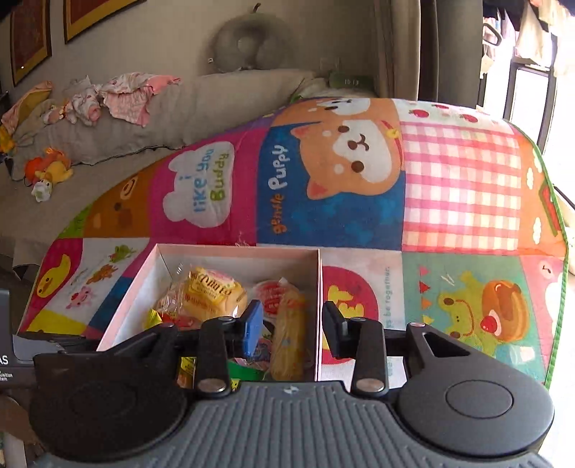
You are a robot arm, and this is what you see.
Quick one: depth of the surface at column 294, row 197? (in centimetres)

35.4

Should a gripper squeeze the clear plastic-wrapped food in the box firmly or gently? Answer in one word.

Gently

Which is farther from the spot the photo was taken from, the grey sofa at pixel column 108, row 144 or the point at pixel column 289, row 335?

grey sofa

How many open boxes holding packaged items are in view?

Just one

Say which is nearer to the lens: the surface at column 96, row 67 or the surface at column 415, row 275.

surface at column 415, row 275

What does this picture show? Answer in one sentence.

A black gripper is in front of an open box of packaged items, with a colourful cartoon-animal mat and a sofa behind it.

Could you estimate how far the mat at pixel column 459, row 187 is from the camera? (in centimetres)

30.6

